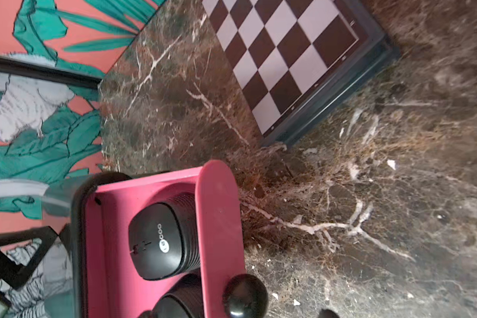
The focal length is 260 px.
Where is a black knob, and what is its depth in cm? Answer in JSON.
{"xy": [244, 296], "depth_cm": 16.4}
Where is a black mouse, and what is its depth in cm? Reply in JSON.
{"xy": [179, 308], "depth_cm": 19.0}
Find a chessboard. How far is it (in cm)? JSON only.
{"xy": [288, 31], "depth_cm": 23.8}
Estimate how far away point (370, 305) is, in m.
0.23
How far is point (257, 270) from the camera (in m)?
0.32
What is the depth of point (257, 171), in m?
0.32
